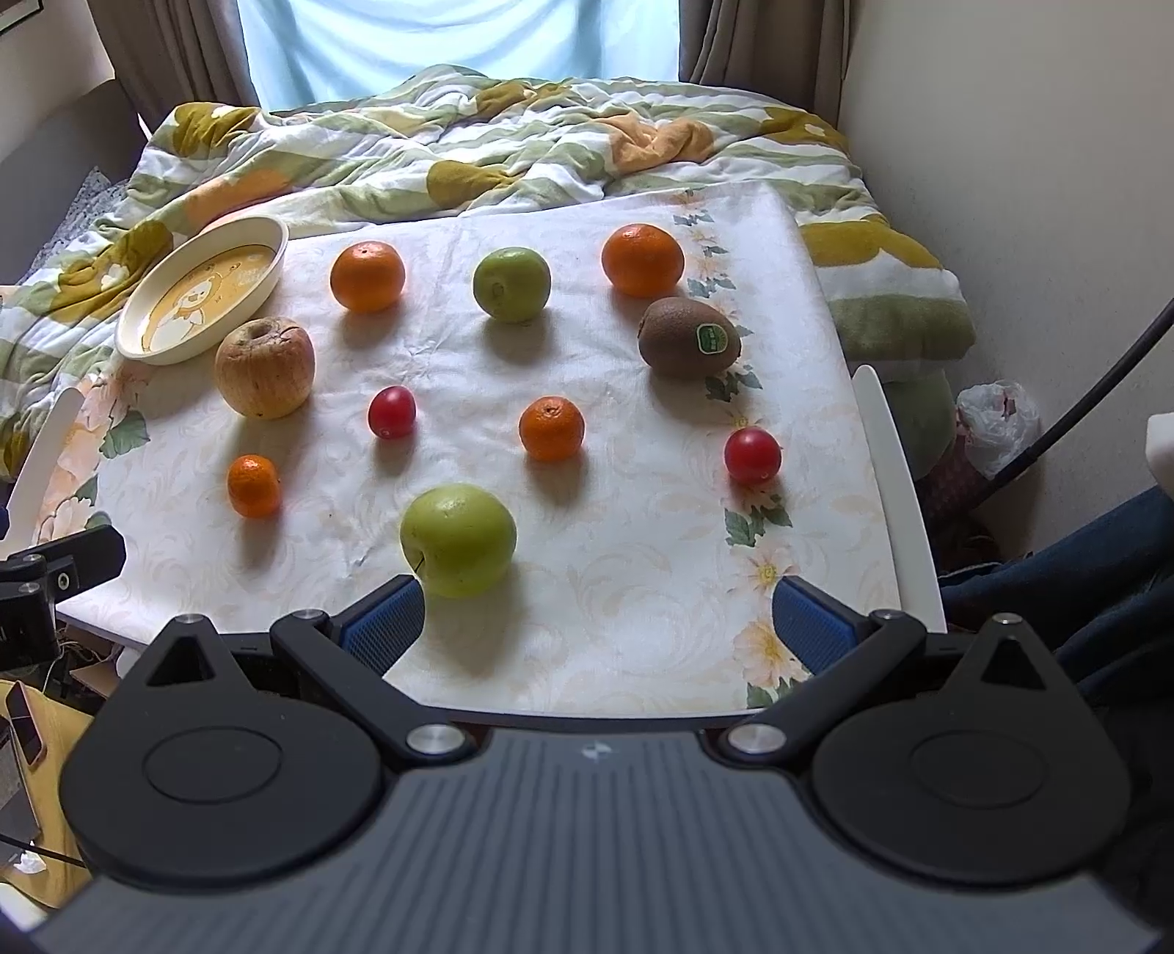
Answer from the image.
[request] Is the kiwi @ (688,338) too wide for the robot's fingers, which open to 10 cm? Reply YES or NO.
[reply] NO.
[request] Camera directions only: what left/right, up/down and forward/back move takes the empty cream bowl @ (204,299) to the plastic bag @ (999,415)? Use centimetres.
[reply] Right by 94.8 cm, down by 9.0 cm, forward by 22.9 cm.
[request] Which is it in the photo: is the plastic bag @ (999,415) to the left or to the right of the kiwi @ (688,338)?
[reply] Right.
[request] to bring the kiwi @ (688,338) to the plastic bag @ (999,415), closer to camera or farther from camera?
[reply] Farther.
